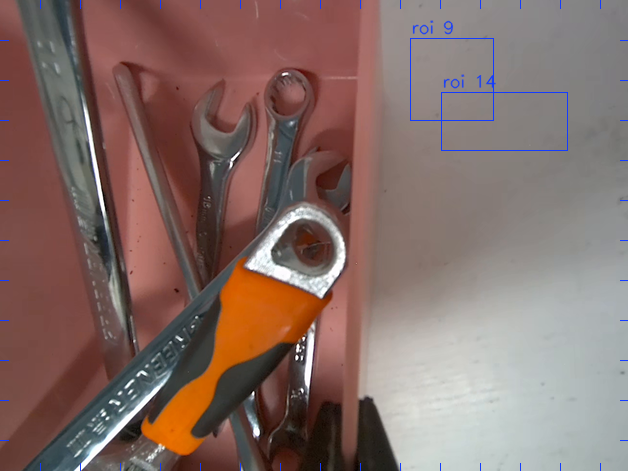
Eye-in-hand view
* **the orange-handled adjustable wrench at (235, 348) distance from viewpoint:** 10 cm
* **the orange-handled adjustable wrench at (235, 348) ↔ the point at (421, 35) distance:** 14 cm
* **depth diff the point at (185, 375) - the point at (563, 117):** -3 cm
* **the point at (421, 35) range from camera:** 14 cm
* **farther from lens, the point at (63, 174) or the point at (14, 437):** the point at (14, 437)
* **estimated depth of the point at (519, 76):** 13 cm
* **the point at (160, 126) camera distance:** 17 cm
